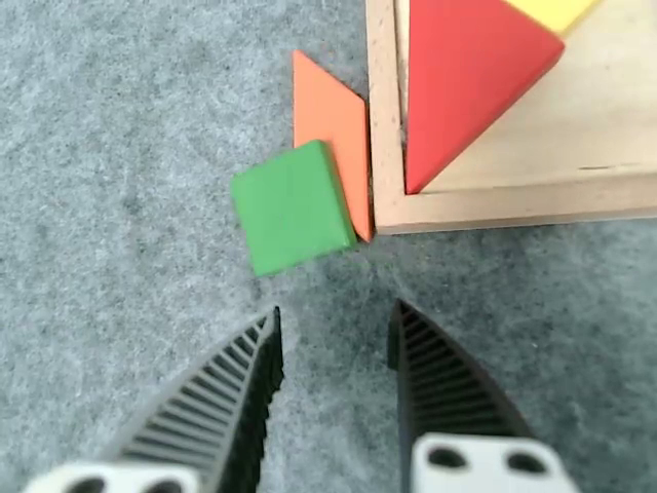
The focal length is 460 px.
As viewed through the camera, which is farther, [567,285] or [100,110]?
[100,110]

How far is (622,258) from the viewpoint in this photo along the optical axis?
0.431 ft

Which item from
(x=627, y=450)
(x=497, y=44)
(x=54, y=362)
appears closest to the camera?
(x=627, y=450)

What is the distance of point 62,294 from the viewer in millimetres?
172

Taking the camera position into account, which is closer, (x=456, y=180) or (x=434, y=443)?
(x=434, y=443)

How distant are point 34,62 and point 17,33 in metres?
0.02

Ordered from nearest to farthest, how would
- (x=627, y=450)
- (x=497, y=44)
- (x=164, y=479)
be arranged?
(x=164, y=479), (x=627, y=450), (x=497, y=44)

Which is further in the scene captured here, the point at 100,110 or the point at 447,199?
the point at 100,110

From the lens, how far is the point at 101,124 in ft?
0.61

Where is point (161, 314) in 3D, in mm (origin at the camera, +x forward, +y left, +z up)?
(161, 57, -22)

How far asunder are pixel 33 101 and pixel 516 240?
19.7cm

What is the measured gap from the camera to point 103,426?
0.16 metres

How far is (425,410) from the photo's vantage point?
8.8cm

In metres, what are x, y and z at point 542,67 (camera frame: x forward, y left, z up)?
(0.139, -0.065, 0.054)

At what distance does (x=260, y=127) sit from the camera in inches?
6.63

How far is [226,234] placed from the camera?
16.2 centimetres

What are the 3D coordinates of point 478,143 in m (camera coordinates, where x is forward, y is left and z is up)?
(0.146, -0.048, 0.033)

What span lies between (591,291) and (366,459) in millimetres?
80

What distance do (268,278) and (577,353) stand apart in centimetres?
9.4

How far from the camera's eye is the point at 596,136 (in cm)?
13.8

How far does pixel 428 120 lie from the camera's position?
0.14 meters

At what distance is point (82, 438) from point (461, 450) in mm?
138
